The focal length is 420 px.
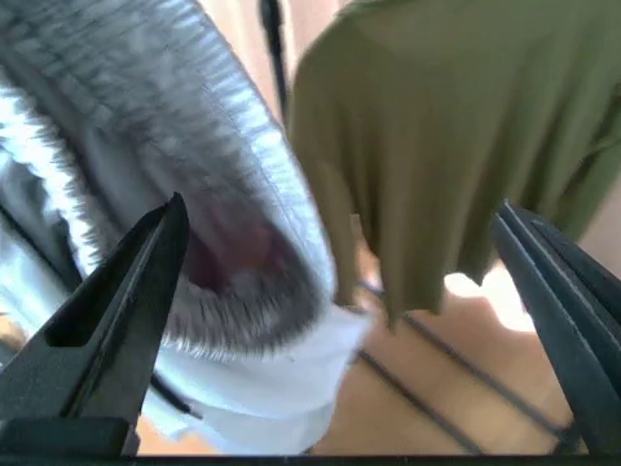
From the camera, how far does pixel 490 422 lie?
3.082ft

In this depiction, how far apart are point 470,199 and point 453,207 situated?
0.026 metres

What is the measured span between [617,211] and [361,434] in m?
0.693

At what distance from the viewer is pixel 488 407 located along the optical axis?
957 mm

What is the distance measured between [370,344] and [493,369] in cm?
29.2

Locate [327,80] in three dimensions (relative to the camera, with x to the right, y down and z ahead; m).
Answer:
(0.017, -0.153, 0.426)

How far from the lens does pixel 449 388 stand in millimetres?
988

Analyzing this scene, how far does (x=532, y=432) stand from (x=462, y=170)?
70.3 cm

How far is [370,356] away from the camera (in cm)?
105.1

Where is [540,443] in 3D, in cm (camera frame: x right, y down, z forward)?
(49.4, 45.3, 90.5)

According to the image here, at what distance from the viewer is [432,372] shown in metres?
1.011

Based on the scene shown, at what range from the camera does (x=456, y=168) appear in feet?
1.769

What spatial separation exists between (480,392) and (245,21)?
1029 mm

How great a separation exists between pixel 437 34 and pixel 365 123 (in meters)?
0.116

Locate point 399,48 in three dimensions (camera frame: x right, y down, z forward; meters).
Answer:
(0.084, -0.175, 0.402)

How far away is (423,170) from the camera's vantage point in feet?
1.774

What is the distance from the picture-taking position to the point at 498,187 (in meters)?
0.584

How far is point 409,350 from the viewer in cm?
104.2
